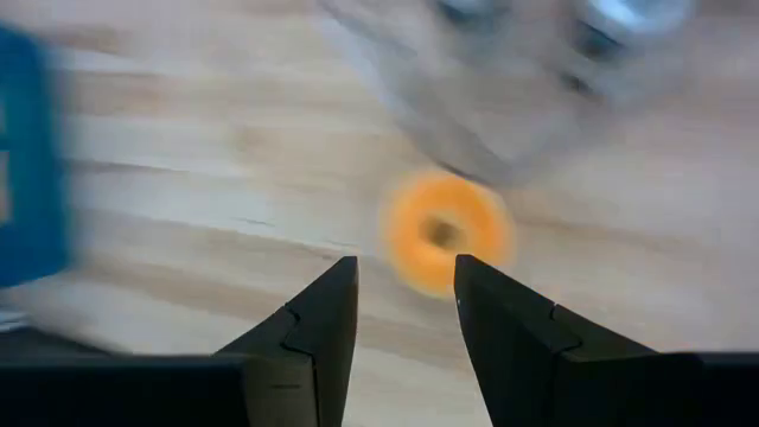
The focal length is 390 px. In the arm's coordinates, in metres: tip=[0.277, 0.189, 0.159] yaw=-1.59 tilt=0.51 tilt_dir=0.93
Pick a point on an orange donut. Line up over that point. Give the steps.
Orange donut: pixel (446, 218)
Where the gripper would land: (490, 229)
Gap right in the picture ≈ -0.027 m
Gap up in the picture ≈ 0.005 m
Picture right, in the arm's axes = (cos(yaw), sin(yaw)) = (cos(-1.59), sin(-1.59)) = (-0.019, -1.000)
Picture up, in the arm's axes = (-sin(yaw), cos(yaw)) = (1.000, -0.019)
Move = gap right × picture right + gap up × picture up = -0.027 × (-0.019, -1.000) + 0.005 × (1.000, -0.019) = (0.006, 0.027) m
Goal = tip + move = (0.277, 0.189) + (0.006, 0.027) = (0.283, 0.216) m
Distance to move = √(0.006² + 0.027²) = 0.028 m
Lined up before moving (within 0.02 m)? 0.028 ≥ 0.02, so no
